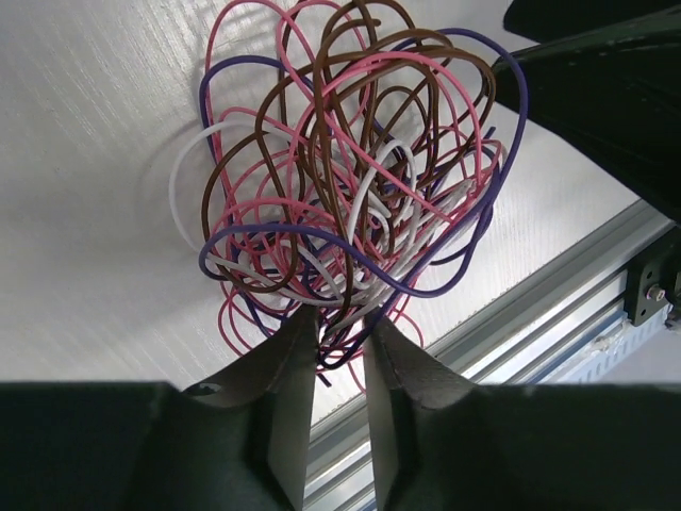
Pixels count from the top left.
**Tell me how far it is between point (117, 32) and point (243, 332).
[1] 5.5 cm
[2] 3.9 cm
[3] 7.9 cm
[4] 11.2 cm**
4

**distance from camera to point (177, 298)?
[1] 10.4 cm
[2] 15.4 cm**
2

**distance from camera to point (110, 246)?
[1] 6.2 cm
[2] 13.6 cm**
2

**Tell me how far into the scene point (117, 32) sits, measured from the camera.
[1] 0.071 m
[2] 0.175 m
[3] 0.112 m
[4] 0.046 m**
3

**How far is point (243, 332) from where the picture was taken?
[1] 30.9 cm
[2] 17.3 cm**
2

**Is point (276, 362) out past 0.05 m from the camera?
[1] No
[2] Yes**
2

